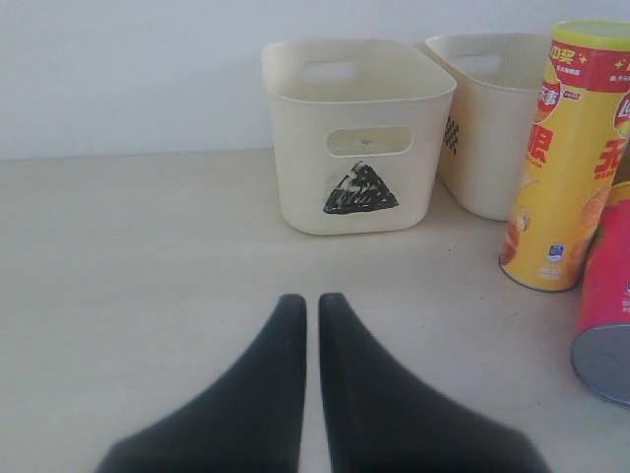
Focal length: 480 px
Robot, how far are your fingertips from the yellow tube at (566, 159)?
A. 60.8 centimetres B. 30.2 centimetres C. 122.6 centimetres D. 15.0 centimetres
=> B.
